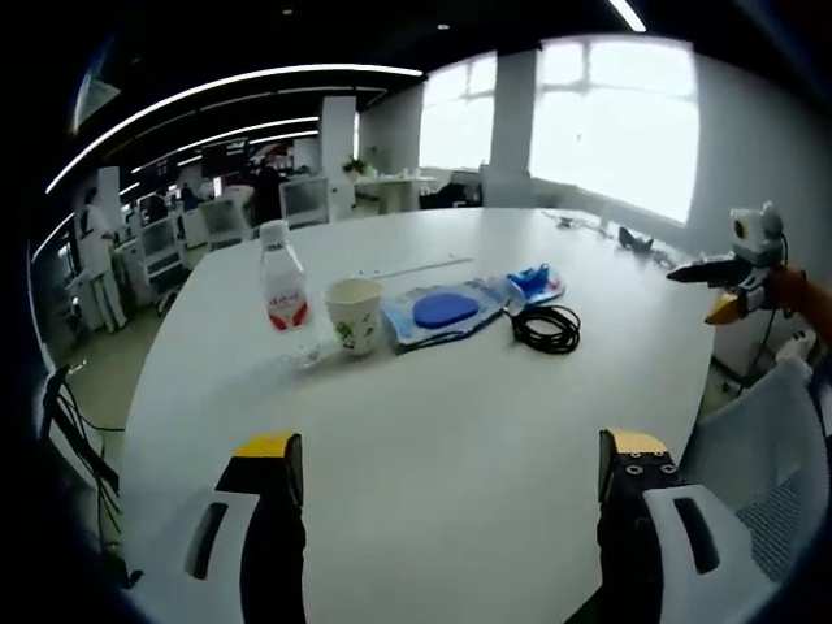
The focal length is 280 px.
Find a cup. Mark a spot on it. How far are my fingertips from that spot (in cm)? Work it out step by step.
Where the fingertips would meet: at (436, 425), depth ≈ 12.4 cm
Cup: at (356, 321), depth ≈ 30.7 cm
Forward = object depth - fingertip depth = 30.7 - 12.4 = 18.3 cm
Right of the fingertips ≈ -9.5 cm
Down from the fingertips ≈ -4.7 cm
Total distance = √(forward² + right² + down²) = √(18.3² + (-9.5)² + (-4.7)²) = 21.1 cm
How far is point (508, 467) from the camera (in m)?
0.22
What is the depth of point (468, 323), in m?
0.41
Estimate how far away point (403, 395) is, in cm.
29.0
